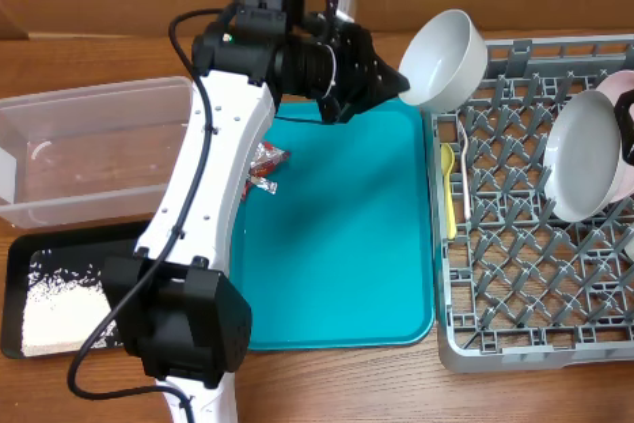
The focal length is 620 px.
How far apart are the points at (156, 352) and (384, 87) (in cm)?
37.5
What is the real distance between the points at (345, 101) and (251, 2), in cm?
14.6
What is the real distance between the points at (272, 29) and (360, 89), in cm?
13.1
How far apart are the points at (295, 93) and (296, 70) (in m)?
0.055
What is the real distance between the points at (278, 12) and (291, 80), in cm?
6.7
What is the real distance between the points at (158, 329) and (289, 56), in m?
0.273
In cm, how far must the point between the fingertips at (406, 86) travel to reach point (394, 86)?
3.4
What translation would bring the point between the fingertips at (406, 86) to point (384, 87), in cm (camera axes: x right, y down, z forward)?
-2.5, 1.6, -5.5
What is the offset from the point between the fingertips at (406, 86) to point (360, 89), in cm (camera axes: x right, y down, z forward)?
-5.3, 1.8, -5.8
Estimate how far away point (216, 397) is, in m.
0.560
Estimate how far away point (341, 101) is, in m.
0.697
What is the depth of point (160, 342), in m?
0.518
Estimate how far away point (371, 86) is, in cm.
68.6
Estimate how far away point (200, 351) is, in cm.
51.7
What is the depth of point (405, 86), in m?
0.748
